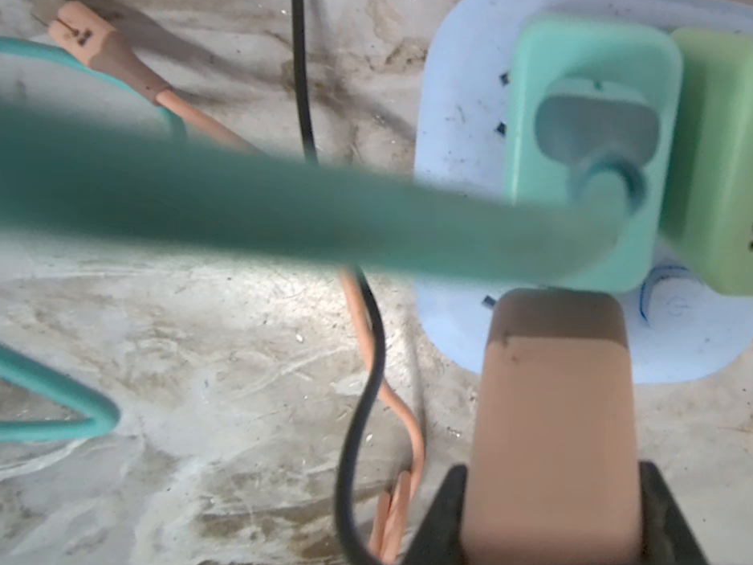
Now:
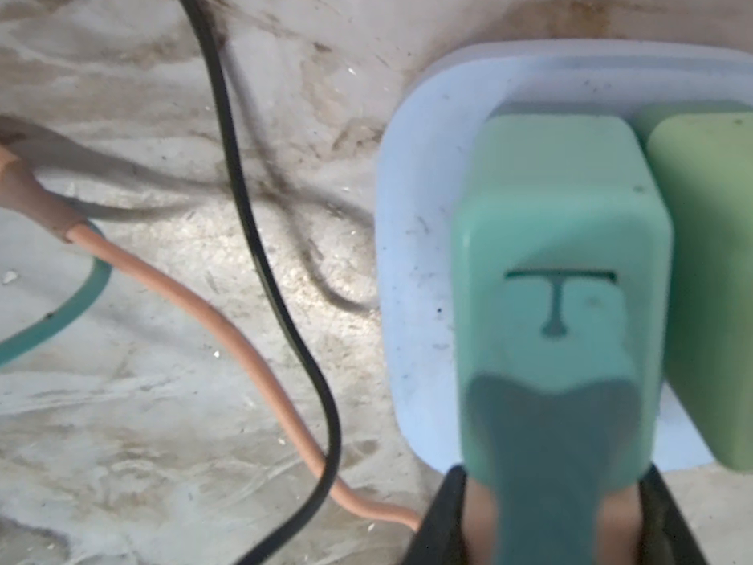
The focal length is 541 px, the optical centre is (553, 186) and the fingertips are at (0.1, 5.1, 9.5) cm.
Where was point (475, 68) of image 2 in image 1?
out of view
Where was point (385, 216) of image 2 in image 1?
[428, 104]
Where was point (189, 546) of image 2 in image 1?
[196, 436]
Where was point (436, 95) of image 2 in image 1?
[483, 0]
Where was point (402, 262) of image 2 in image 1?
[438, 146]
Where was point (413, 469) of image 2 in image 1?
[416, 381]
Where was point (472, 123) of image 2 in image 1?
[512, 26]
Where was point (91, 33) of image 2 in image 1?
out of view
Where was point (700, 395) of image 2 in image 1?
[694, 230]
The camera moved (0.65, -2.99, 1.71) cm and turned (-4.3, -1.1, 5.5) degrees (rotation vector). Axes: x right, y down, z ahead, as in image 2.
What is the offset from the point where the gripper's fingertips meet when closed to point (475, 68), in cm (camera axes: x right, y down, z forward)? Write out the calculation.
Match in image 1: out of view, so can't triangulate
Depth by eye ≈ 9.9 cm
Right of the camera ≈ -1.4 cm
Down from the camera ≈ -2.0 cm
Offset = (right, down, depth) - fingertips = (-1.4, -2.0, 9.9) - (0.1, 5.1, 9.5) = (-1.5, -7.1, 0.4) cm
If I closed now, would that point be between the fingertips? no
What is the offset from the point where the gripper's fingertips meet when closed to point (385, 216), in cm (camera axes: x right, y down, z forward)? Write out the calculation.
Match in image 1: (428, 104)
Lens distortion: small
With the camera's turn undone = (428, 104) rotated by (4.3, 1.1, -5.5) degrees = (428, 74)
Shift in y = 74 - 216 = -142 px
Pixels from centre = 74 - 186 = -112 px
Depth = (focal length · move down - pixels from centre · move ahead) / shift = (541 · (-2.99) - (-112) · 1.71) / (-142) = (-1617.59 - (-191.52)) / (-142) = -1426.07 / (-142) = 10.0 cm
Right of the camera = (x - centre x) · depth / focal length = (385 - 553) · 10.0 / 541 = -3.1 cm
Down from the camera = (y - centre y) · depth / focal length = (216 - 186) · 10.0 / 541 = 0.6 cm
Offset = (right, down, depth) - fingertips = (-3.1, 0.6, 10.0) - (0.1, 5.1, 9.5) = (-3.2, -4.5, 0.5) cm
If I closed now, would that point be between the fingertips? no
